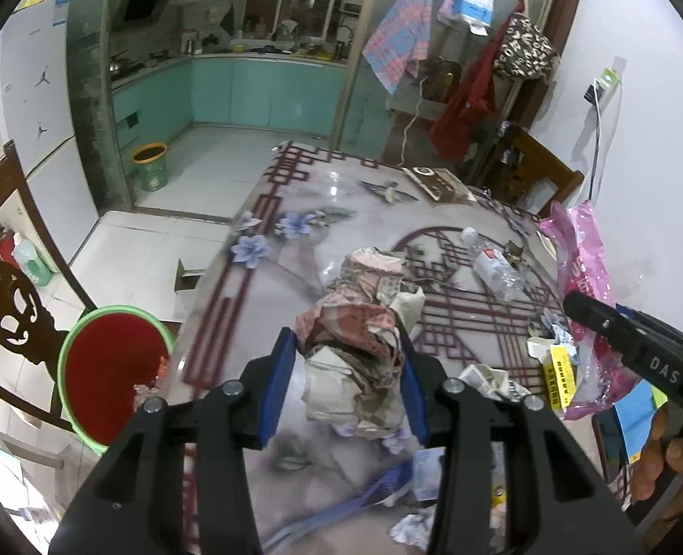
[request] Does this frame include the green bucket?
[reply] Yes.
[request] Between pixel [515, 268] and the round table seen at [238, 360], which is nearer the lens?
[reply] I can't answer that: there isn't a round table in the photo.
